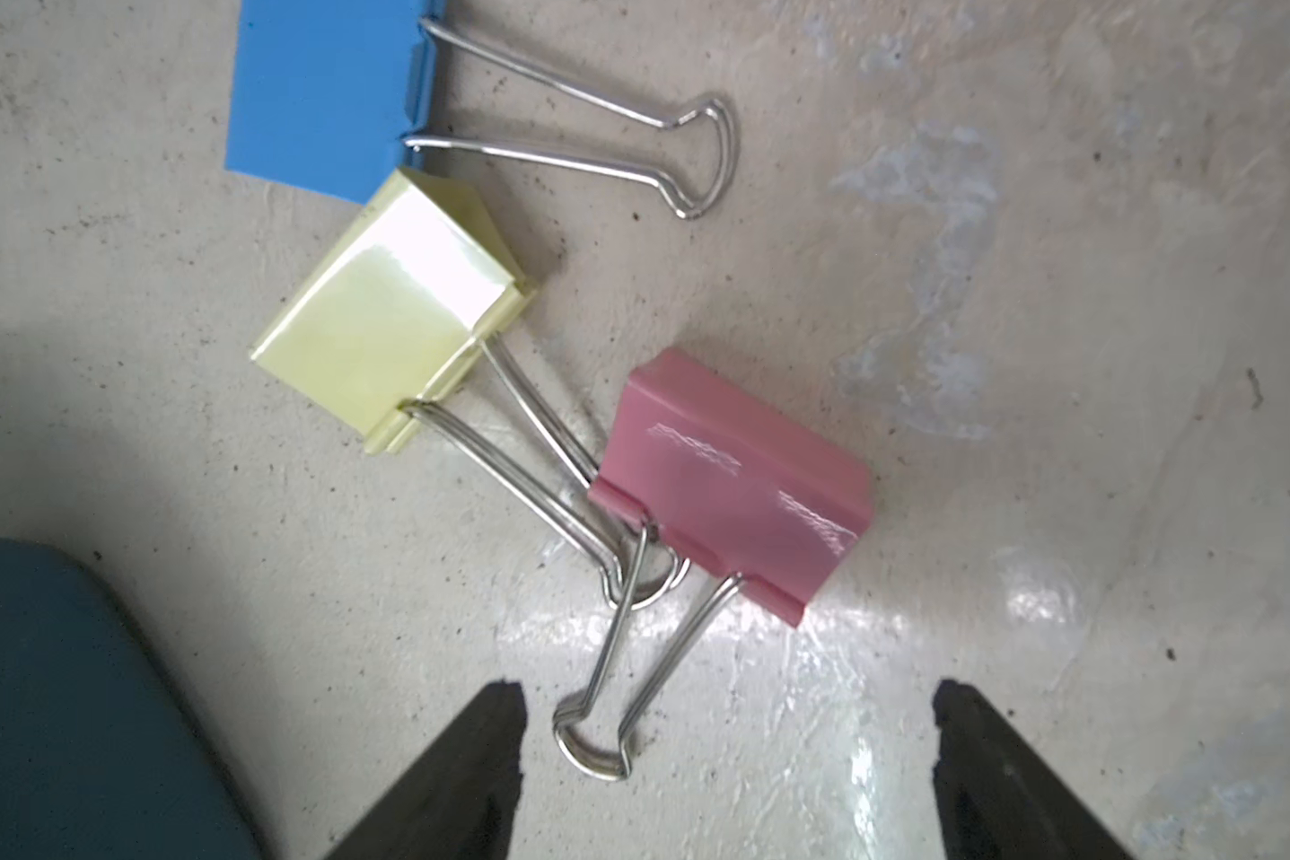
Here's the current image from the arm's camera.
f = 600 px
1. With image rows numbered from the top starting at zero, is the row number of the pink binder clip at <729, 484> smaller than that of the yellow clip at <417, 285>? Return JSON.
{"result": "no"}
2. If a tracker's offset is estimated x minus true x (rightward positive), and it put the estimate on the pink binder clip at <729, 484> when the truth was the yellow clip at <417, 285>, is the offset positive or negative? Return JSON.
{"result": "positive"}
3. Which direction of camera yaw, right or left, would take the yellow clip at <417, 285> farther from the middle of the image? Return JSON.
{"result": "right"}
